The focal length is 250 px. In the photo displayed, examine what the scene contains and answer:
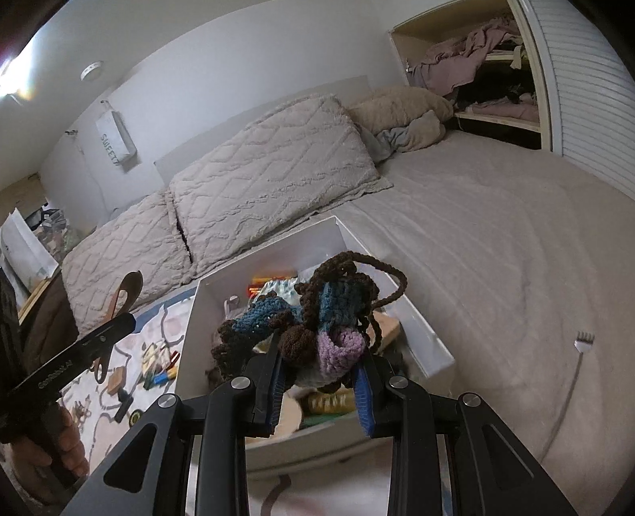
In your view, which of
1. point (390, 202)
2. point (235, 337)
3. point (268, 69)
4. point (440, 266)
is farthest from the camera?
point (268, 69)

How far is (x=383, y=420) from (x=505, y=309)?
0.316 metres

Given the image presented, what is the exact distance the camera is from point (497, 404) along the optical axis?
17.9cm

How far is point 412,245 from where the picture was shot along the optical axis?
1.486 ft

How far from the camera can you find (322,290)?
0.333ft

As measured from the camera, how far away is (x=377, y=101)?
0.858 meters

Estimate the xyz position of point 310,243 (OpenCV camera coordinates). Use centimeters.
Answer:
(-1.1, -2.5, 41.4)

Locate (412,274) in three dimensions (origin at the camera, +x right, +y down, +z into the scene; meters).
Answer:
(0.158, 0.027, 0.392)

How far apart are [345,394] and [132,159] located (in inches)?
54.90

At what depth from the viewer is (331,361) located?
8.5cm

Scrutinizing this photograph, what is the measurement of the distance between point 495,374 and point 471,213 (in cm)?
36.3

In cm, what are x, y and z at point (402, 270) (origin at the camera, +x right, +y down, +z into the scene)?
(14.7, 2.1, 40.9)

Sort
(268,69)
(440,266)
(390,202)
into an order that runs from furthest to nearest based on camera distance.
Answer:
1. (268,69)
2. (390,202)
3. (440,266)

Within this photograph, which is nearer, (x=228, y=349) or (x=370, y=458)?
(x=228, y=349)

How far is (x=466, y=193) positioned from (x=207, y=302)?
617 mm

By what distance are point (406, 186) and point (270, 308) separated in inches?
25.92

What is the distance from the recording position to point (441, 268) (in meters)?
0.376

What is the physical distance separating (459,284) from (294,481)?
352 millimetres

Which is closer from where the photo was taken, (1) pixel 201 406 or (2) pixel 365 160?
(1) pixel 201 406

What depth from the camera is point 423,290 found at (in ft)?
1.174

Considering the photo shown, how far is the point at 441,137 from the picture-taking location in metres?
0.846

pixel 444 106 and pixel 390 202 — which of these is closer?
pixel 390 202

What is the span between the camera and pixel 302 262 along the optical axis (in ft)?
1.396
